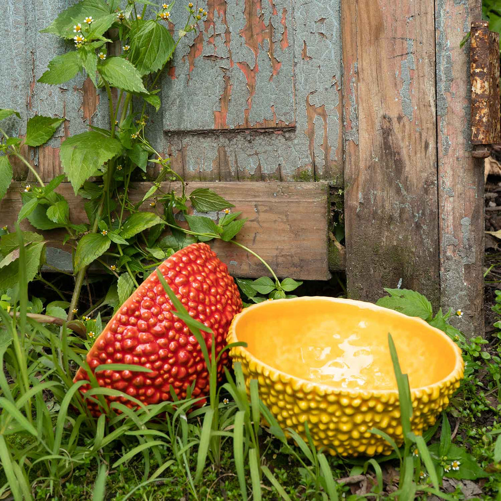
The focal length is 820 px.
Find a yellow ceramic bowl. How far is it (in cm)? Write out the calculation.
Position in the image: (343, 369)
Edge pixels: (227, 341), (454, 391)
Size in pixels = sqrt((454 - 227)^2 + (391 - 341)^2) = 232 px
Real size: about 21.0 cm
Distance from the camera = focal length * real size / size in pixels = 820 * 21.0 / 232 = 74.2 cm
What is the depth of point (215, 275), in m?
0.783
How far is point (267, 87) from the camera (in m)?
0.864
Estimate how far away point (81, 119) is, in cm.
92.4
